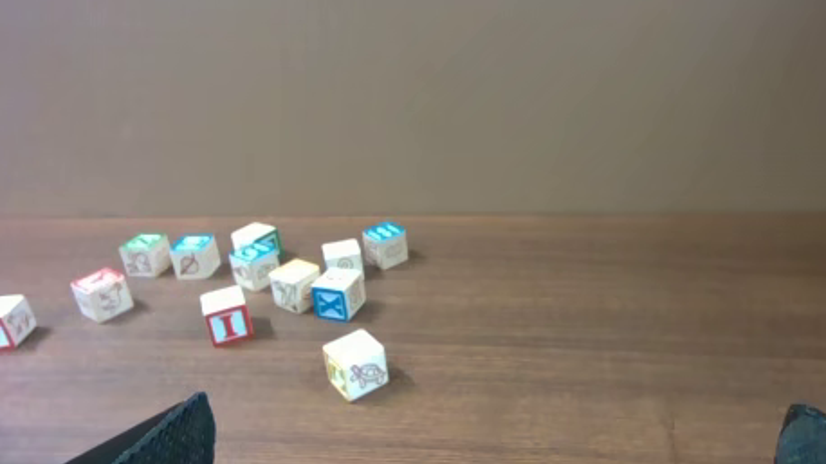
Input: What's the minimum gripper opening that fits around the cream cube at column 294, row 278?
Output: 3.6 centimetres
